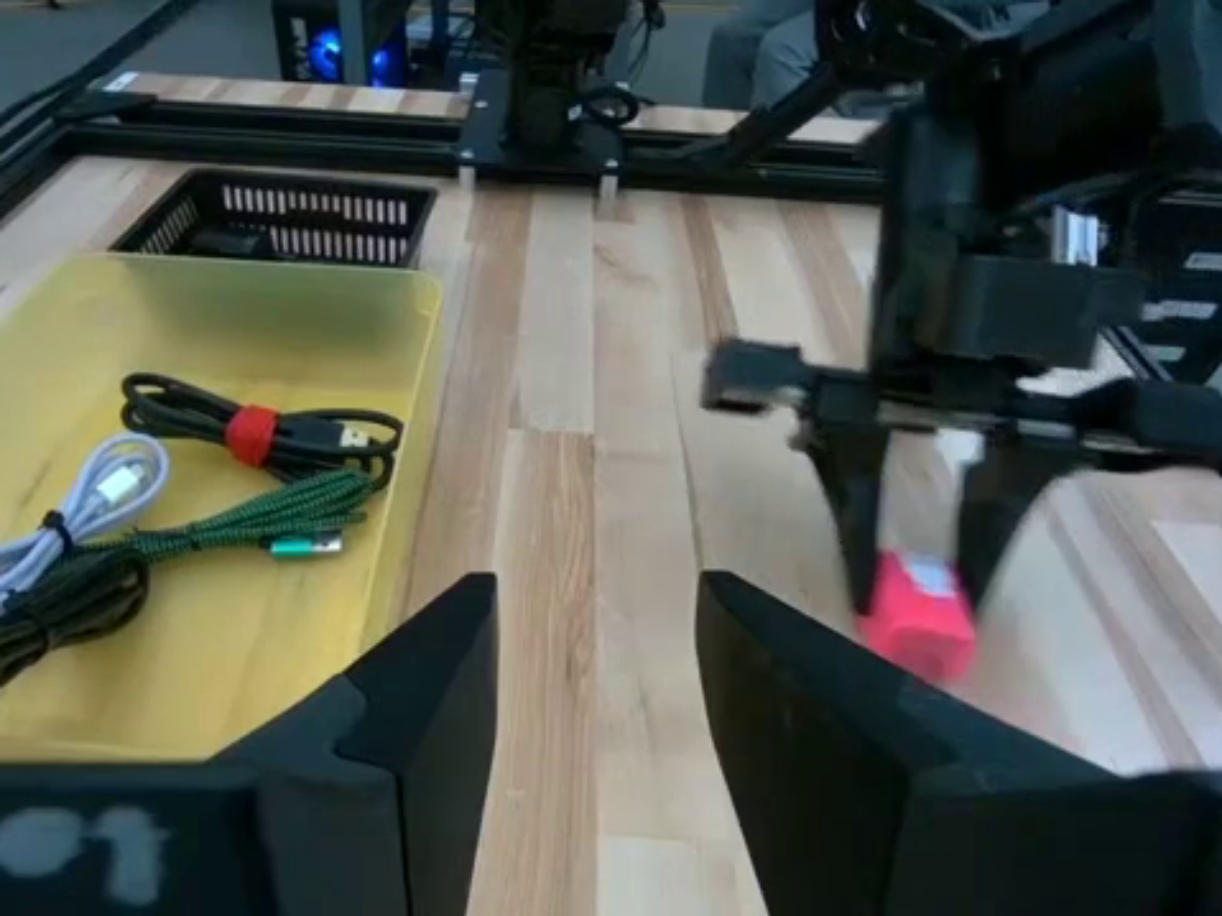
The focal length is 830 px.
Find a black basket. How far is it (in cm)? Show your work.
Location: (233, 215)
Edge pixels: (148, 210), (421, 224)
Apparent size = sqrt((421 - 148)^2 + (224 - 210)^2) = 273 px
Actual size: about 15.0 cm
Distance = focal length * actual size / apparent size = 830 * 15.0 / 273 = 45.6 cm
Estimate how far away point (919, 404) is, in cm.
31.0
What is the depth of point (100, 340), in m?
0.415
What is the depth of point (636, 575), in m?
0.350
